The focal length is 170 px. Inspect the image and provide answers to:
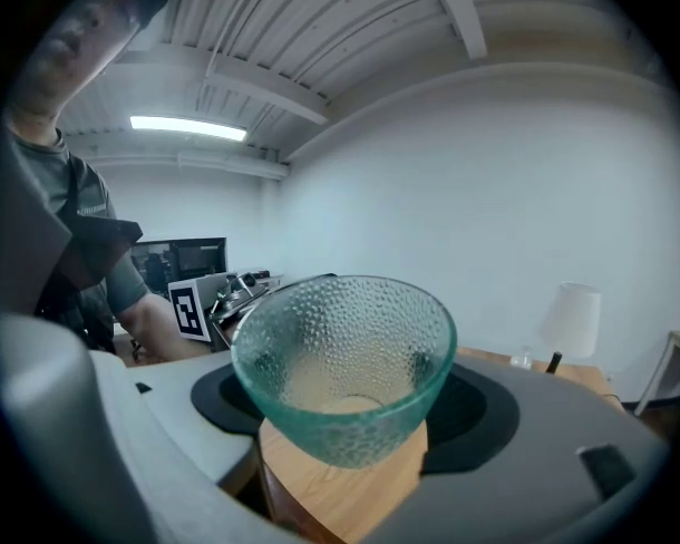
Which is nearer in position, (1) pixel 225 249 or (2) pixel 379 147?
(2) pixel 379 147

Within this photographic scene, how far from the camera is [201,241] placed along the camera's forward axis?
228.5 centimetres

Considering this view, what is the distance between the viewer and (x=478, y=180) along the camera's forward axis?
772 millimetres

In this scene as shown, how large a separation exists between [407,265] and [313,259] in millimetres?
1187

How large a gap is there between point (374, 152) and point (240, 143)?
223.4 cm

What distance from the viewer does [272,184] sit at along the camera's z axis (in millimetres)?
2466

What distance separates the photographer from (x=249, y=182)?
2.485 m

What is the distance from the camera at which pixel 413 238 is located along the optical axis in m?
1.169

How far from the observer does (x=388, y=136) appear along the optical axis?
1.119 m

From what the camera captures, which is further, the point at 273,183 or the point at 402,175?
the point at 273,183

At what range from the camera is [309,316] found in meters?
0.102

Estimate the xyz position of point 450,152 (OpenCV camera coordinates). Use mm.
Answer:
(742, -797, 840)

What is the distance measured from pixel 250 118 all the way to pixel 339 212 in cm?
172.8

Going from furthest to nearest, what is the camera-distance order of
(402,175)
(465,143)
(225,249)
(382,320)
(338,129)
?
(225,249), (338,129), (402,175), (465,143), (382,320)

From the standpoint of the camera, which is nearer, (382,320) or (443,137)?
(382,320)

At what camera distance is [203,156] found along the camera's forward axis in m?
1.443

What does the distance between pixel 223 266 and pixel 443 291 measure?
3.092 m

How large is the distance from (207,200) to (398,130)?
2750mm

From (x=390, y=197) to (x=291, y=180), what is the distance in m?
1.665

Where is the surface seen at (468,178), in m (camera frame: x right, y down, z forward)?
(0.819, -0.585, 0.814)

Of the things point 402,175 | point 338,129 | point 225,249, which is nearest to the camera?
point 402,175

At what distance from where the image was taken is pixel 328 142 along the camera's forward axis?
1.604 meters

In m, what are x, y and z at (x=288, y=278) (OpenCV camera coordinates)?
(-0.819, 0.101, 2.607)
